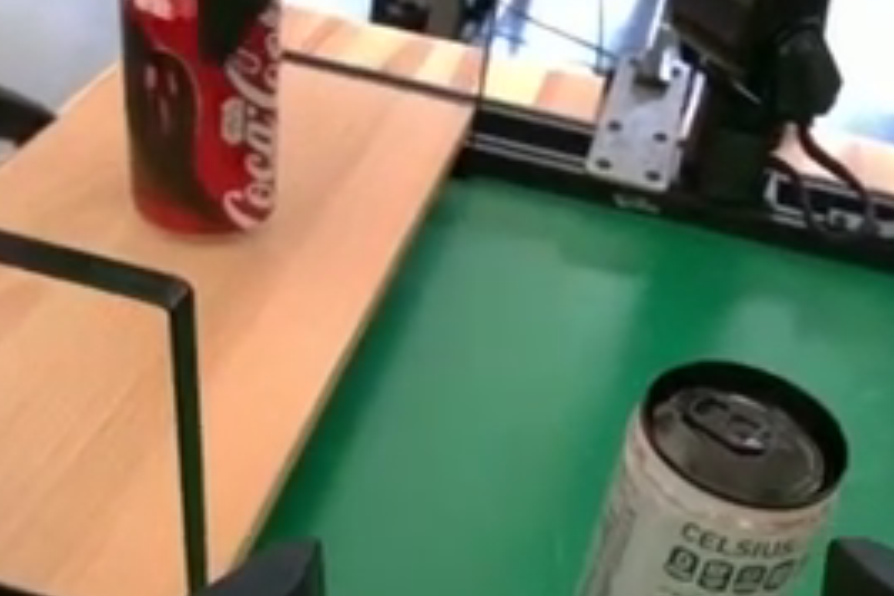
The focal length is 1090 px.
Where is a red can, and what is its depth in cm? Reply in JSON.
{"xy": [202, 105], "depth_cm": 45.9}
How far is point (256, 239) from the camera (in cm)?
51.6
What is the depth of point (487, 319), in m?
0.58
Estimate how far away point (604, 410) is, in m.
0.54
